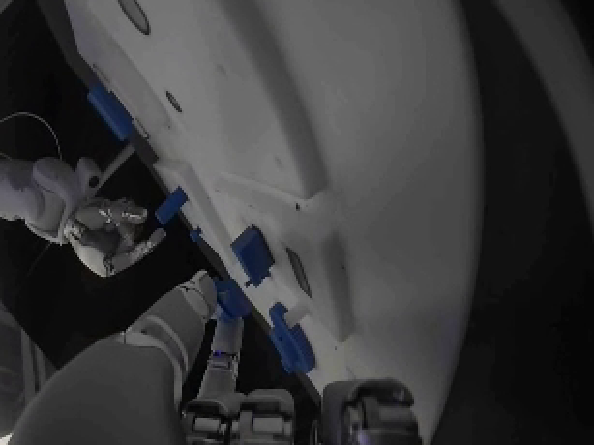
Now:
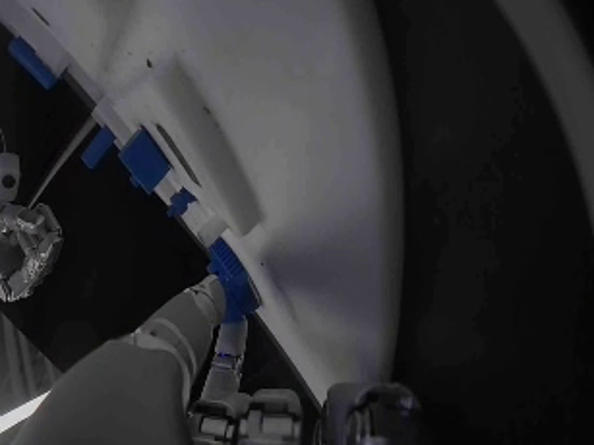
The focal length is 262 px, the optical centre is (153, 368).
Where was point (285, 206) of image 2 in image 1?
[382, 337]
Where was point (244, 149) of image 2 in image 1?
[364, 297]
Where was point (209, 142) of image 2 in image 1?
[338, 280]
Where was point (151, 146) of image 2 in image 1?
[262, 241]
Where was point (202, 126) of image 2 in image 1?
[336, 270]
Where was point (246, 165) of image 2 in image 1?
[359, 302]
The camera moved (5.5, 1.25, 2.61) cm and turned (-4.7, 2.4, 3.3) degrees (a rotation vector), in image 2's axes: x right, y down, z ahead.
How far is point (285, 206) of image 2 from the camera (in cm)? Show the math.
Match in image 1: (382, 337)
Lens distortion: too large to triangulate
Depth by eye ≈ 6.0 cm
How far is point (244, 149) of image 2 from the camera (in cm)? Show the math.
Match in image 1: (364, 297)
Lens distortion: too large to triangulate
Depth by eye ≈ 5.8 cm
